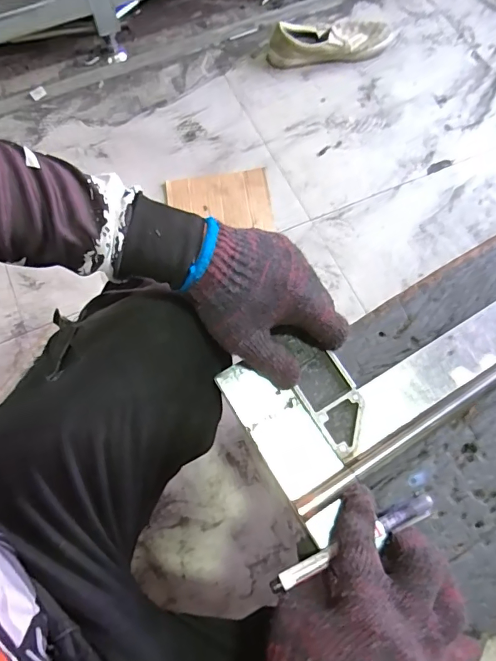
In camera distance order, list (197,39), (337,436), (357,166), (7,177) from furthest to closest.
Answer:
(197,39) > (357,166) > (337,436) > (7,177)

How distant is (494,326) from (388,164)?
0.67 meters

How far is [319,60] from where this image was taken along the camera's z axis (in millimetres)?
1026

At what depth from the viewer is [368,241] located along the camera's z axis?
0.89m

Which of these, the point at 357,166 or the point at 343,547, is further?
the point at 357,166

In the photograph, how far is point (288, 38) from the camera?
0.98 meters

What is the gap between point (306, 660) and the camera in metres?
0.27

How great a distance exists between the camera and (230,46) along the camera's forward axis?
3.485ft

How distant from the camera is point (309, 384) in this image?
37.6cm

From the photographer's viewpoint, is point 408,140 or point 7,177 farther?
point 408,140

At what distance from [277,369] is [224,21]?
1.07 m

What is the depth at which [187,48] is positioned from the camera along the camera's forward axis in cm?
105.7

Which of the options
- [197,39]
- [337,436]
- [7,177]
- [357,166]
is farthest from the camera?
[197,39]

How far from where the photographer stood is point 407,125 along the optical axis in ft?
3.26

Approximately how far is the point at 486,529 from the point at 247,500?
0.44 meters

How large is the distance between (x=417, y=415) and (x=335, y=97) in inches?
34.56

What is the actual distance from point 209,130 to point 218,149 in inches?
1.93

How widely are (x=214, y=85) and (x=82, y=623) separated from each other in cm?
105.5

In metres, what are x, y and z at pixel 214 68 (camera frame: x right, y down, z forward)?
(-0.078, -0.616, 1.046)

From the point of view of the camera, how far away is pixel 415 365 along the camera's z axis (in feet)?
1.24

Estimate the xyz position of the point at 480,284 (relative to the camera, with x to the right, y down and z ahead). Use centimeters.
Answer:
(22.0, -4.4, 42.3)

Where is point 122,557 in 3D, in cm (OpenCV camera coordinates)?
(-11.6, 21.0, 41.0)

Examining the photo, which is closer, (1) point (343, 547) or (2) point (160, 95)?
(1) point (343, 547)
